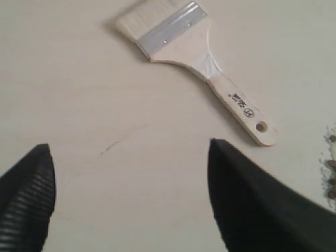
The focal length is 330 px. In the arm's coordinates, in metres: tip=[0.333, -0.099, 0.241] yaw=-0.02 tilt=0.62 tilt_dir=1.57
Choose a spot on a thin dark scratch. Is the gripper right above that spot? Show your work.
Thin dark scratch: at (118, 141)
Spot straight below the gripper: (131, 166)
Offset right in the picture ≈ -0.015 m
Offset up in the picture ≈ 0.028 m
Picture right, in the arm's axes = (cos(yaw), sin(yaw)) = (cos(-0.02), sin(-0.02)) = (1.000, -0.020)
Picture up, in the arm's axes = (-sin(yaw), cos(yaw)) = (0.020, 1.000)
Move = offset right · picture right + offset up · picture up = -0.015 · (1.000, -0.020) + 0.028 · (0.020, 1.000) = (-0.014, 0.028) m
Goal = tip + move = (0.333, -0.099) + (-0.014, 0.028) = (0.319, -0.071) m
Length of the move = √((-0.014)² + 0.028²) = 0.031 m
Lined up (within 0.02 m)? 0.031 ≥ 0.02, so no
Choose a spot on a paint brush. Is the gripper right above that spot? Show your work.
Paint brush: at (189, 52)
Spot straight below the gripper: (131, 166)
Offset right in the picture ≈ 0.072 m
Offset up in the picture ≈ 0.137 m
Picture right, in the arm's axes = (cos(yaw), sin(yaw)) = (cos(-0.02), sin(-0.02)) = (1.000, -0.020)
Picture up, in the arm's axes = (-sin(yaw), cos(yaw)) = (0.020, 1.000)
Move = offset right · picture right + offset up · picture up = 0.072 · (1.000, -0.020) + 0.137 · (0.020, 1.000) = (0.075, 0.136) m
Goal = tip + move = (0.333, -0.099) + (0.075, 0.136) = (0.408, 0.037) m
Length of the move = √(0.075² + 0.136²) = 0.155 m
Lined up (within 0.02 m)? 0.155 ≥ 0.02, so no
